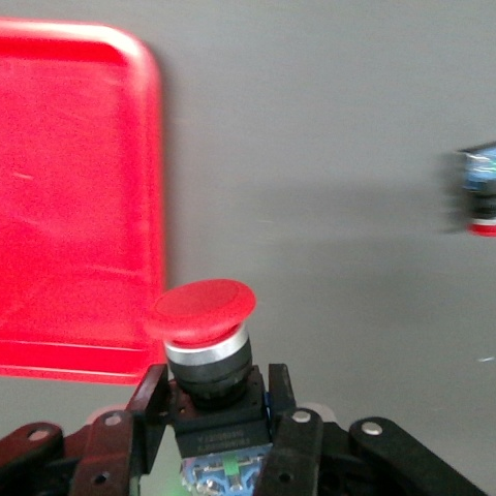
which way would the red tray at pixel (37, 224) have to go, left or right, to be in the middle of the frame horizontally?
Right.
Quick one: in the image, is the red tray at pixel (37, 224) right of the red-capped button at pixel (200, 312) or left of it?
Left.
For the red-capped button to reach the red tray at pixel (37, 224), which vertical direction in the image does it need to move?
Up.
